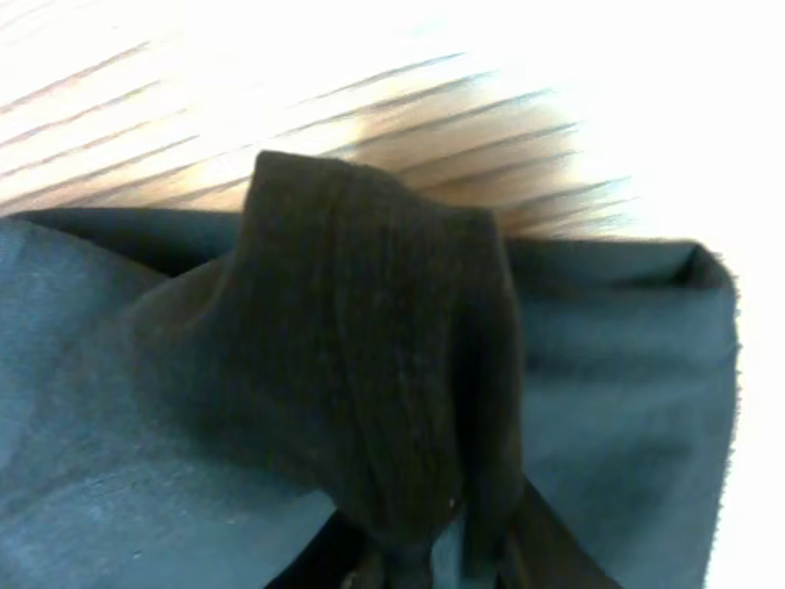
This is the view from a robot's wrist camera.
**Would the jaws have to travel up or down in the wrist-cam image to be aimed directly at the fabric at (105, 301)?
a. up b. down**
a. up

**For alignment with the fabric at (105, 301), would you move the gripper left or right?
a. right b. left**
b. left

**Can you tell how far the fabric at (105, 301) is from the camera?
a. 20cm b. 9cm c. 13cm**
c. 13cm

